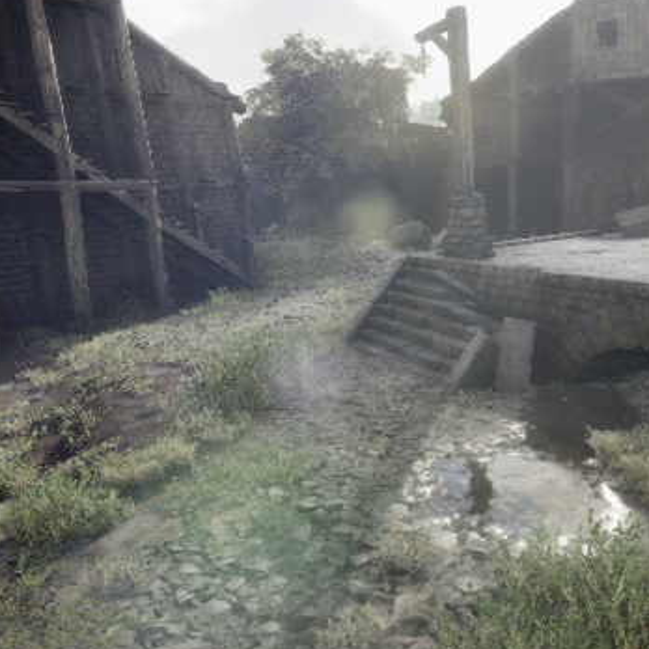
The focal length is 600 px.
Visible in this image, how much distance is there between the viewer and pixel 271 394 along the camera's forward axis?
9.47 m

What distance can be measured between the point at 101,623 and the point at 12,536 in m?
2.18

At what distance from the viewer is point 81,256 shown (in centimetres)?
1550

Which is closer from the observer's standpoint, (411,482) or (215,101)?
(411,482)

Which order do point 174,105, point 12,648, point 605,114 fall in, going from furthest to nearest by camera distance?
point 605,114 → point 174,105 → point 12,648

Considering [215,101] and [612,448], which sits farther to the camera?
[215,101]

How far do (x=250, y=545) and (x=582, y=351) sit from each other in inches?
215

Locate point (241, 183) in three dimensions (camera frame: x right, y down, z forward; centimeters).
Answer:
(-302, -525, 2185)

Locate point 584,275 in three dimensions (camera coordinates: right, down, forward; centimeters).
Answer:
(364, -71, 818)

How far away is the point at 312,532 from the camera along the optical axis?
5506 millimetres

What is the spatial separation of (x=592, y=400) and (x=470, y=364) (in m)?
1.70

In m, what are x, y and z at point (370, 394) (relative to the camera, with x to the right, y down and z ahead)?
(0.71, 1.03, 9.05)

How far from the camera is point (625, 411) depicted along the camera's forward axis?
7.56m

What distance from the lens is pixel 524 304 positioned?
30.6 ft

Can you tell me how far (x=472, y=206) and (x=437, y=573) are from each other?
27.3ft

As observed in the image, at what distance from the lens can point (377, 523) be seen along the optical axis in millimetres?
5608

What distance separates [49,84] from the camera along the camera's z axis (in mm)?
14672

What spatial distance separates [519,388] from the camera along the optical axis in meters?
8.70

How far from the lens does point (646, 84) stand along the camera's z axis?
2312 centimetres

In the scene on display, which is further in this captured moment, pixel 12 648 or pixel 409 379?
pixel 409 379

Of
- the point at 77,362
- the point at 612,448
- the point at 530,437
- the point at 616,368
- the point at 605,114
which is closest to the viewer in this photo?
the point at 612,448

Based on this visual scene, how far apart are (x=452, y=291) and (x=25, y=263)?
12.1m

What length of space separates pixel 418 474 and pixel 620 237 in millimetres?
9622
